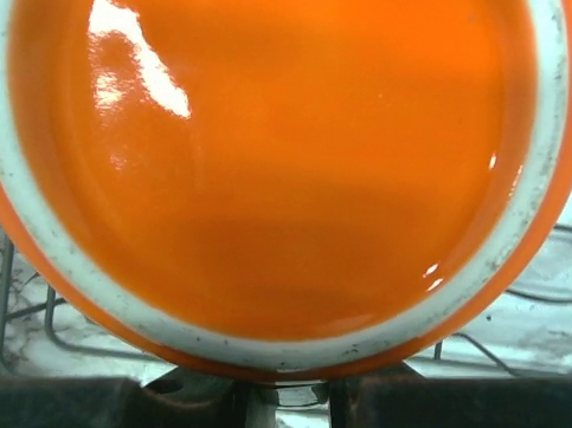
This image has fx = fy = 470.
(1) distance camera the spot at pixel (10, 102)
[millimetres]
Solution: 83
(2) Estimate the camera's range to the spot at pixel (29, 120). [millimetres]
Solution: 85
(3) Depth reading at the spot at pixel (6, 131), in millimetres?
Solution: 83
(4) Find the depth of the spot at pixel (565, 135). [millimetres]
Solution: 77
